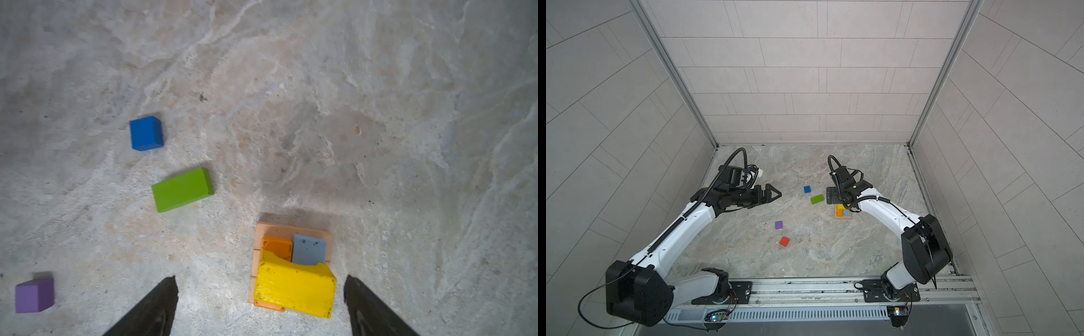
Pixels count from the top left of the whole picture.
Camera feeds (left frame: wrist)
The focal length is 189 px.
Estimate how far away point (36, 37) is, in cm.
24.9
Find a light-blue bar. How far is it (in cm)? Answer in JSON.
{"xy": [310, 250], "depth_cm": 16.9}
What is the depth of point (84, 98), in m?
0.236
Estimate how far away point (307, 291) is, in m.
0.141
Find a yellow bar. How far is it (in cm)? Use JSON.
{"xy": [293, 288], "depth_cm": 14.2}
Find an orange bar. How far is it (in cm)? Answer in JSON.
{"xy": [277, 247], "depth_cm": 17.3}
